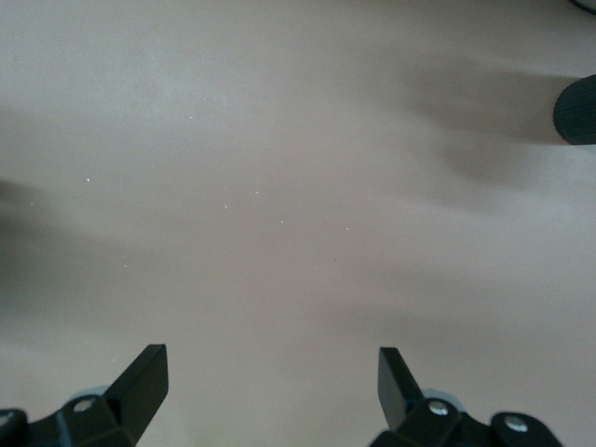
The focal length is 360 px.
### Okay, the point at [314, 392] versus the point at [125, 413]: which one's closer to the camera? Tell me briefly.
The point at [125, 413] is closest.

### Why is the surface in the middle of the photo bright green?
The surface isn't bright green; it is a plain greyish beige.

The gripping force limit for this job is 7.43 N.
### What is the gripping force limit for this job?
7.43 N

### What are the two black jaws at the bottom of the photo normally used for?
Gripping and holding objects

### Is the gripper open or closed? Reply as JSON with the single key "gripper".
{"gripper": "open"}

